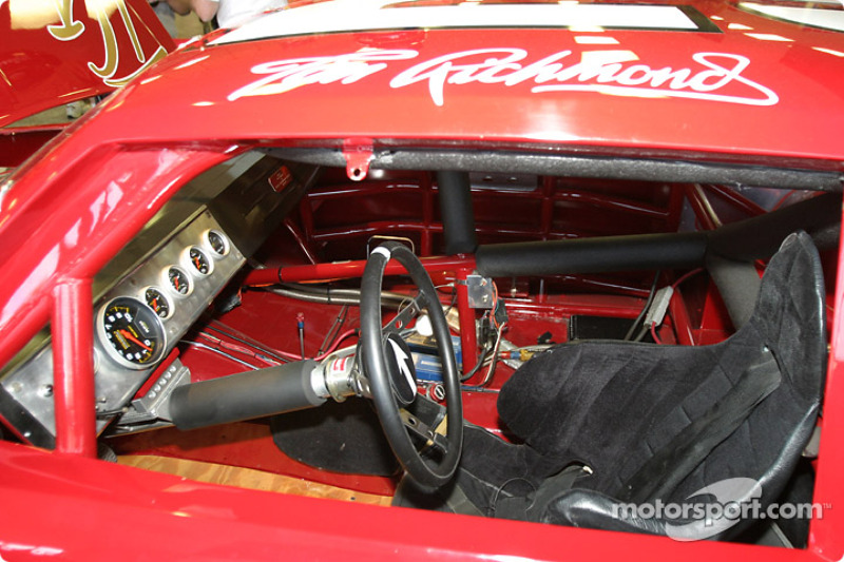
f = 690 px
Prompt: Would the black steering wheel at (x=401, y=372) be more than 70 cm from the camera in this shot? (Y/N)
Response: Y

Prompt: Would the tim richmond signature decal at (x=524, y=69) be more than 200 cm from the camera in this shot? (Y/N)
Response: N

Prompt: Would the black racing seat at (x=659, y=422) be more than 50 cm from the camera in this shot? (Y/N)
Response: Y

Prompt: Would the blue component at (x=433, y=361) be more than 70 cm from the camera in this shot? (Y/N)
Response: Y

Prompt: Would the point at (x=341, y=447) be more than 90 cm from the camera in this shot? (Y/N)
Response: Y

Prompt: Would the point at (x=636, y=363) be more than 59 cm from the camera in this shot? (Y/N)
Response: Y

